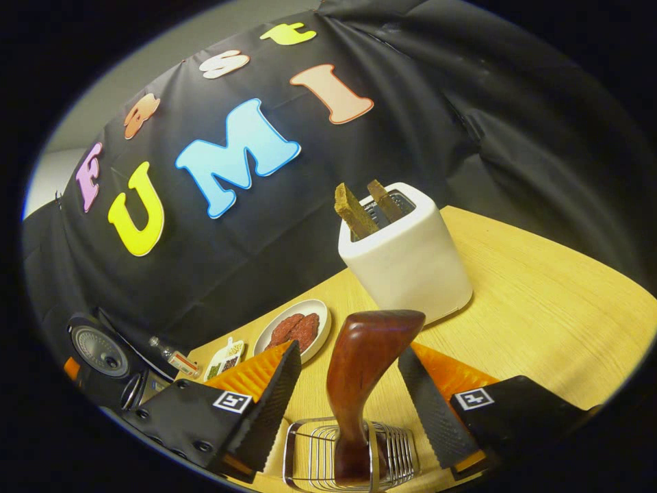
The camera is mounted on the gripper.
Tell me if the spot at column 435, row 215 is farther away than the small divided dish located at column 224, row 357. No
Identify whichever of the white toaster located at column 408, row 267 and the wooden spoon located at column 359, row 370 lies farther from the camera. white toaster
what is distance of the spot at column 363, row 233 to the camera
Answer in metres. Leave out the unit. 0.225
